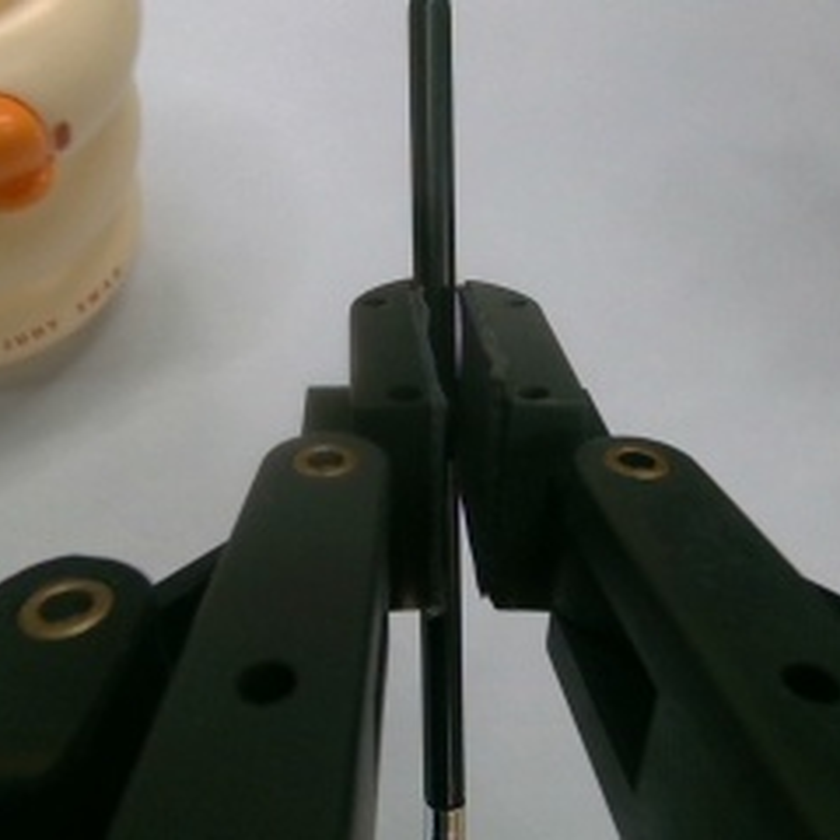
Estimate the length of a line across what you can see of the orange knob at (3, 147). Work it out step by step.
Physical span ≈ 2.0 cm
Opposite edges: (3, 96), (3, 208)
Apparent span = 208 - 96 = 112 px
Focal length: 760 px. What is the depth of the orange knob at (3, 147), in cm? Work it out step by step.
Distance = focal length × physical span / apparent span = 760 × 2.0 / 112 = 13.6 cm
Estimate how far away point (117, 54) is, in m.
0.148
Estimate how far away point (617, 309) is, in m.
0.278
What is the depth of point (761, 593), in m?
0.062
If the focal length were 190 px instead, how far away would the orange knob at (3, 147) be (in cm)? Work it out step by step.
Distance = focal length × physical span / apparent span = 190 × 2.0 / 112 = 3.4 cm
